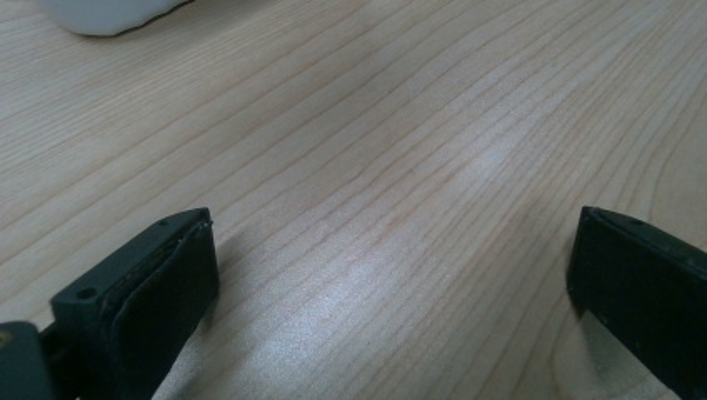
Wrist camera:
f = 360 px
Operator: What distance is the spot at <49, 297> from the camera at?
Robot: About 9.6 cm
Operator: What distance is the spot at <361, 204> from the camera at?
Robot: About 10.8 cm
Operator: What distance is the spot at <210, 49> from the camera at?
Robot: About 13.5 cm
